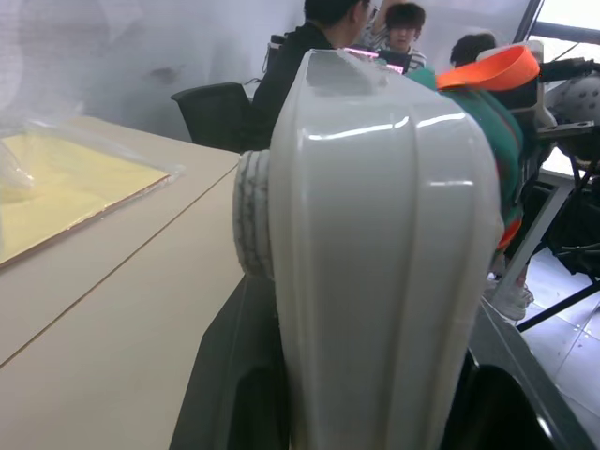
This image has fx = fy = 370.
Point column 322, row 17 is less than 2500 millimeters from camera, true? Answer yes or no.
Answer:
yes
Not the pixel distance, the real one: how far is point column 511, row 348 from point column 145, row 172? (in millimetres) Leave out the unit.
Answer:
586
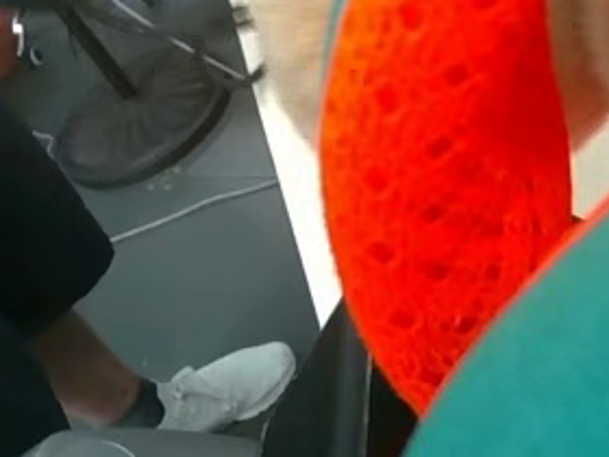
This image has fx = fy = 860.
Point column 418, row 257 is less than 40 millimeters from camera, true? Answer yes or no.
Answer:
no
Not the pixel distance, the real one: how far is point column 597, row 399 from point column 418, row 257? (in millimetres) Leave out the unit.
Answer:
16
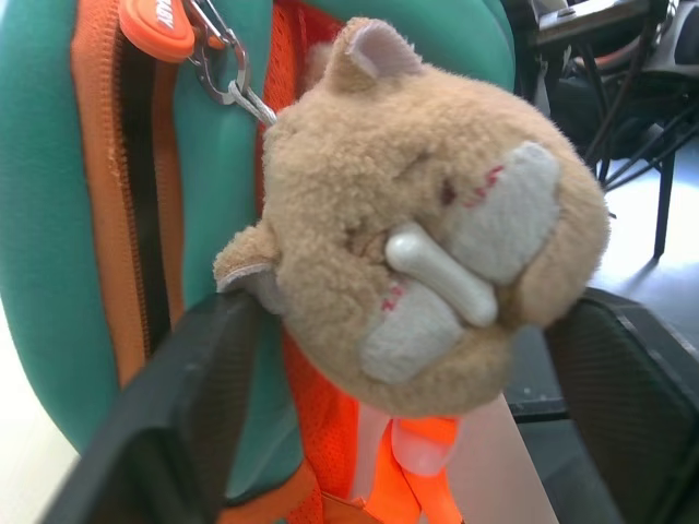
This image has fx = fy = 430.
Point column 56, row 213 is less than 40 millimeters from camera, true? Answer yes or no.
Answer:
no
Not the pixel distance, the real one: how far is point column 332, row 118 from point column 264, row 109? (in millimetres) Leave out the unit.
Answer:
19
